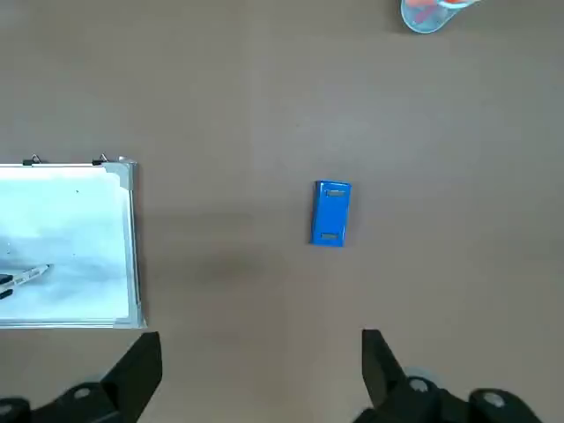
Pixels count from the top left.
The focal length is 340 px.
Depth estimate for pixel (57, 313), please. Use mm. 615
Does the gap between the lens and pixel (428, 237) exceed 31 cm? yes
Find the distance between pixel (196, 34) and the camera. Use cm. 55.9
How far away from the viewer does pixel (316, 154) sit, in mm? 584
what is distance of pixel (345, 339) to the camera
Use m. 0.627
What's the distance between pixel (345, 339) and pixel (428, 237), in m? 0.240
